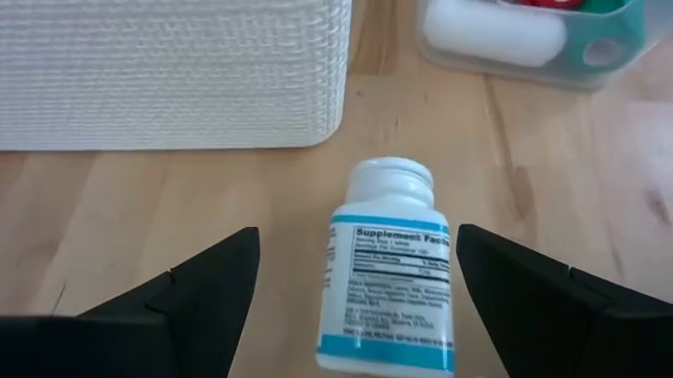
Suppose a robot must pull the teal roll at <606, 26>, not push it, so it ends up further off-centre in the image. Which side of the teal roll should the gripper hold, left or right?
Right.
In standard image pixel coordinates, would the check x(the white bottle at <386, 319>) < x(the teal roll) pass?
Yes.
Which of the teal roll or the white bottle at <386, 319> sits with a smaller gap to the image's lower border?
The white bottle.
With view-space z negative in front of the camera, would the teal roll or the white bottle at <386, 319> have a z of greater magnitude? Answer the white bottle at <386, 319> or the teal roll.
The teal roll.
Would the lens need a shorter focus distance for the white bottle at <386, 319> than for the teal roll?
Yes.
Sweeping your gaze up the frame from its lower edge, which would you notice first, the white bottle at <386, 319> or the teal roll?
The white bottle.
